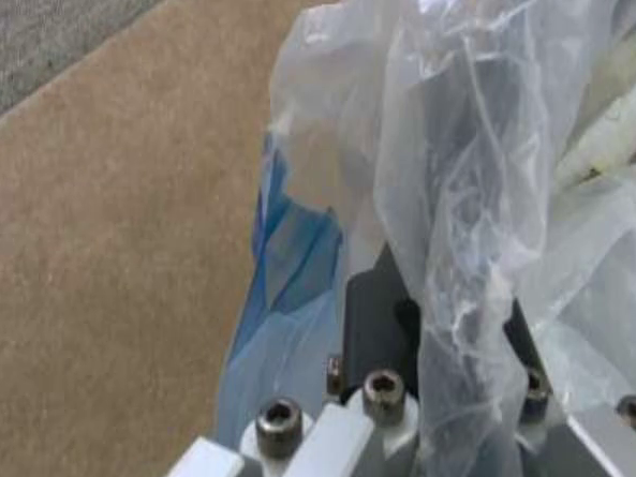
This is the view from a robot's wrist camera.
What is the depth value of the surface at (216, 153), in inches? 22.7 in
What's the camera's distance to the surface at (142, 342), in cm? 47.1 cm
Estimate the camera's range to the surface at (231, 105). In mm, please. 611 mm
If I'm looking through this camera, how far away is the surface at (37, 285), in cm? 47.7 cm
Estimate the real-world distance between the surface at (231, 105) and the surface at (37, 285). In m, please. 0.245 m
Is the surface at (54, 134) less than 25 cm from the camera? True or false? False
